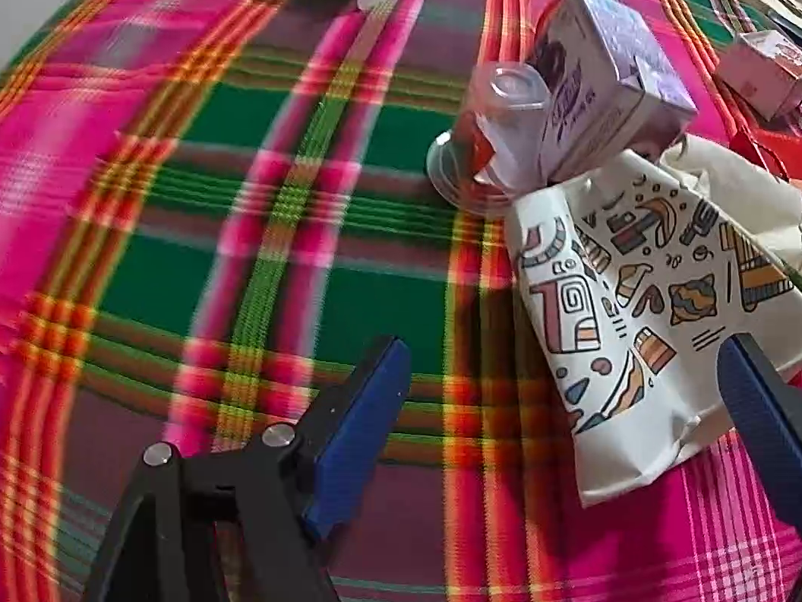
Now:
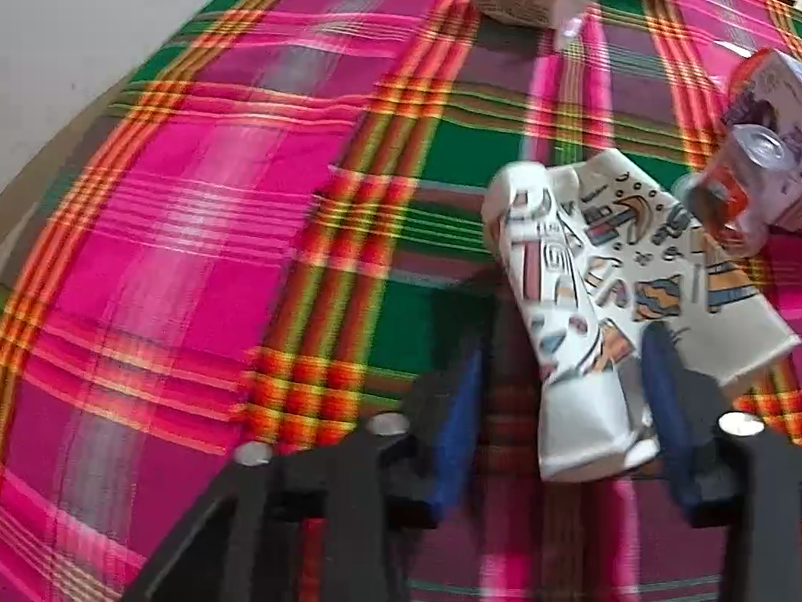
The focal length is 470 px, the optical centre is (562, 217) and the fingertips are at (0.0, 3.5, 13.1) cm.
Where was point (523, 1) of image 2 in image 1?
out of view
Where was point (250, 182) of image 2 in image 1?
[60, 150]
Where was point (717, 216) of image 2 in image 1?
[471, 171]
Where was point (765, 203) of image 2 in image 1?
[544, 154]
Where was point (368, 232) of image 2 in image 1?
[127, 190]
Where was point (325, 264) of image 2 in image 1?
[90, 220]
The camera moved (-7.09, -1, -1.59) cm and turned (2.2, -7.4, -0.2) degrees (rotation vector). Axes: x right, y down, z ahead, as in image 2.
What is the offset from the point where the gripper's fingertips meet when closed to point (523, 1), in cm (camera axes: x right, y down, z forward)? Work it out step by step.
Same point in image 1: out of view, so can't triangulate
Depth ~ 23.1 cm
Right of the camera ~ -2.1 cm
Down from the camera ~ -11.5 cm
Offset = (right, down, depth) - fingertips = (-2.1, -11.5, 23.1) - (0.0, 3.5, 13.1) = (-2.1, -15.0, 10.0) cm
Between the fingers? no
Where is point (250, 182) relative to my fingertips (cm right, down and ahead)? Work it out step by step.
Same point in image 1: (60, 150)
Lens distortion: too large to triangulate
Depth ~ 14.0 cm
Right of the camera ~ -11.1 cm
Down from the camera ~ -1.3 cm
Offset = (right, down, depth) - fingertips = (-11.1, -1.3, 14.0) - (0.0, 3.5, 13.1) = (-11.1, -4.8, 0.9) cm
Between the fingers? no
